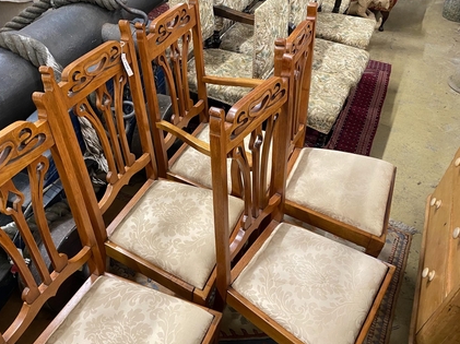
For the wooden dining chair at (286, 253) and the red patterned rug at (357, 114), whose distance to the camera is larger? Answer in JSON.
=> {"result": "red patterned rug"}
